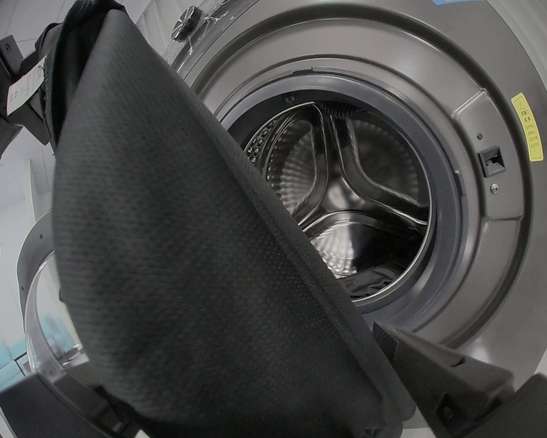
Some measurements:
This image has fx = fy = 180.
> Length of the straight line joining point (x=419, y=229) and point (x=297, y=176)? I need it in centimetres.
Approx. 33.7 centimeters.
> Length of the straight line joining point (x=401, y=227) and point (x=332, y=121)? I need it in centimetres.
Approx. 30.4 centimeters.
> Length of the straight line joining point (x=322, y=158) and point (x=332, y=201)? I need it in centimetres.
Approx. 10.9 centimeters.
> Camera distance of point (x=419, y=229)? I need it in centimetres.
Approx. 35.2 centimeters.
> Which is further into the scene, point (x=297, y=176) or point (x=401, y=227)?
Point (x=297, y=176).
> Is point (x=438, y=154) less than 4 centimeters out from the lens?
No.
